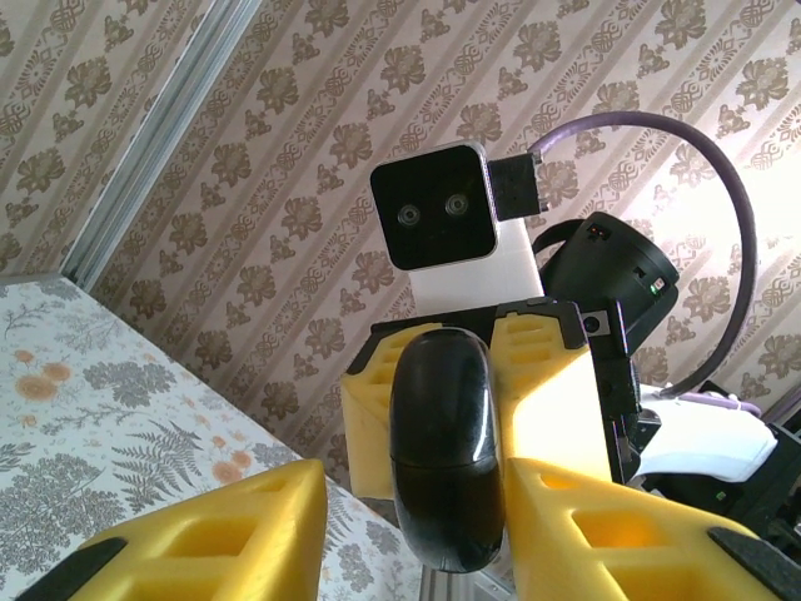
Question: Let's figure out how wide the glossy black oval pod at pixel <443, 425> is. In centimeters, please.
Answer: The glossy black oval pod at pixel <443, 425>: about 2.0 cm.

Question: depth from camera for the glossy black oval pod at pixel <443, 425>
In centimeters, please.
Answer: 8.8 cm or so.

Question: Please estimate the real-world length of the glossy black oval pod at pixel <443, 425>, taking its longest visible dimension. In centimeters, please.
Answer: It comes to about 4.7 cm.

